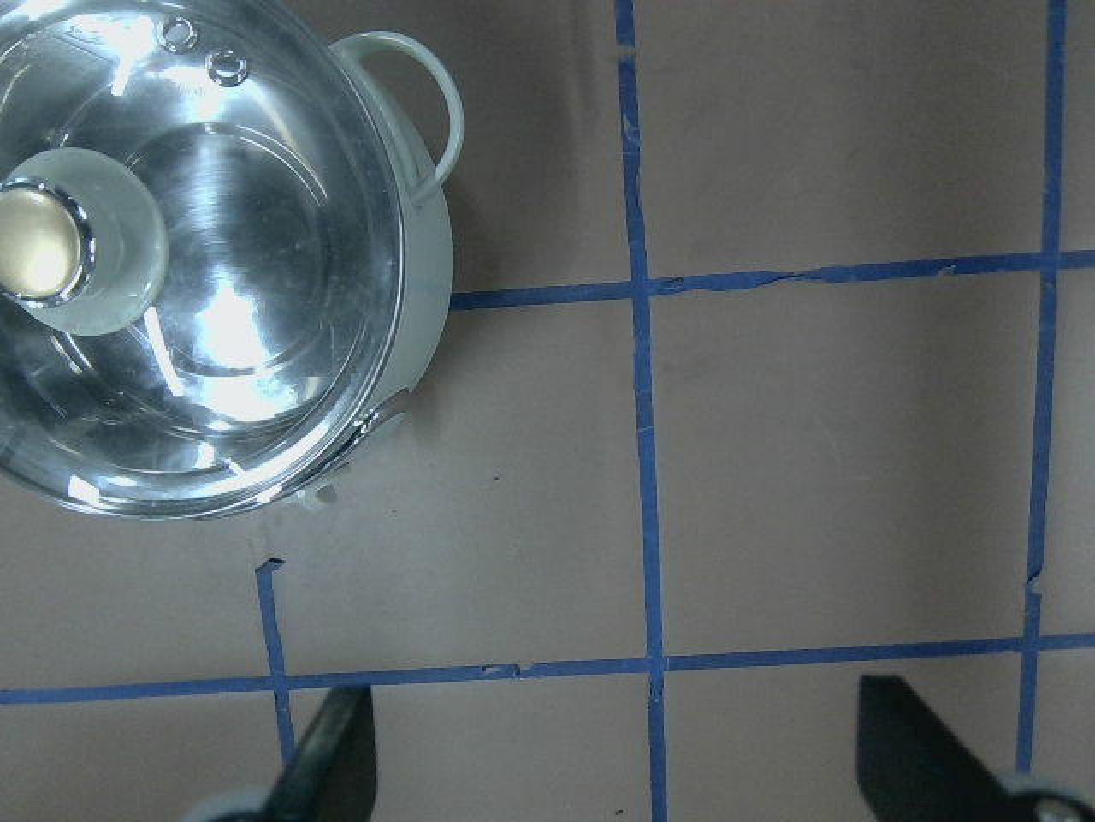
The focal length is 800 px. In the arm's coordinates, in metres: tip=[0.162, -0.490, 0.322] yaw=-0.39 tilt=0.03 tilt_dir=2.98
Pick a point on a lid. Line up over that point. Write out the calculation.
Lid: pixel (283, 360)
Spot straight below the gripper: (587, 443)
Gap right in the picture ≈ -0.154 m
Gap up in the picture ≈ 0.058 m
Picture right, in the arm's axes = (cos(yaw), sin(yaw)) = (cos(-0.39), sin(-0.39)) = (0.925, -0.380)
Picture up, in the arm's axes = (-sin(yaw), cos(yaw)) = (0.380, 0.925)
Move = gap right × picture right + gap up × picture up = -0.154 × (0.925, -0.380) + 0.058 × (0.380, 0.925) = (-0.120, 0.112) m
Target = tip + move = (0.162, -0.490) + (-0.120, 0.112) = (0.042, -0.378) m
Length of the move = √((-0.120)² + 0.112²) = 0.164 m
Lined up to begin with (within 0.02 m)? 0.164 ≥ 0.02, so no
